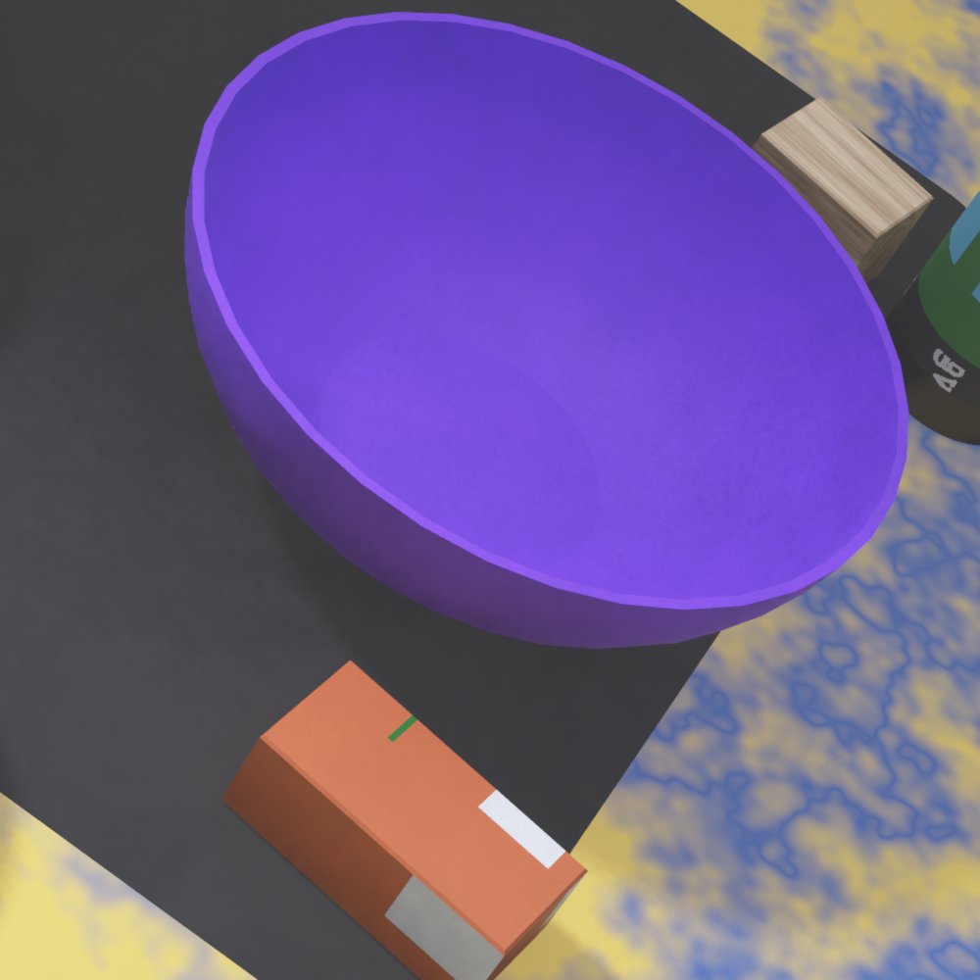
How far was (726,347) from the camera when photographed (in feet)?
3.230

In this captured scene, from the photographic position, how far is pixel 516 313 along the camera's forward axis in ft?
3.251

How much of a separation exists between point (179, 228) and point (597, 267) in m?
0.116

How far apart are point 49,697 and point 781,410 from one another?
0.751ft

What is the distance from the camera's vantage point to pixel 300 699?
880 millimetres

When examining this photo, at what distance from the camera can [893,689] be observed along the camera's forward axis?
3.183 feet

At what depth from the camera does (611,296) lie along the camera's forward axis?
0.994 meters

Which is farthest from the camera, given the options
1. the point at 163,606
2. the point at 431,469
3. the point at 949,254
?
the point at 949,254

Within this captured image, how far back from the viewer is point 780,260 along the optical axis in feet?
3.216

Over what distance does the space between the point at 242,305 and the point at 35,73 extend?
10.3 centimetres

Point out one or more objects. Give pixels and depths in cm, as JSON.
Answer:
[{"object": "bowl", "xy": [535, 333], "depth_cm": 99.1}]

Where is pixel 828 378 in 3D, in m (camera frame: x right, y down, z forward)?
(0.090, -0.030, 0.964)

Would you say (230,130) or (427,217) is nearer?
(230,130)

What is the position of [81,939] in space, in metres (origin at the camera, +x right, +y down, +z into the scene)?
(-0.091, 0.100, 0.809)

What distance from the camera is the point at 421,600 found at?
0.874 metres

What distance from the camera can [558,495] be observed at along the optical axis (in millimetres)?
958

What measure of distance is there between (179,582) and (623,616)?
11.3 cm
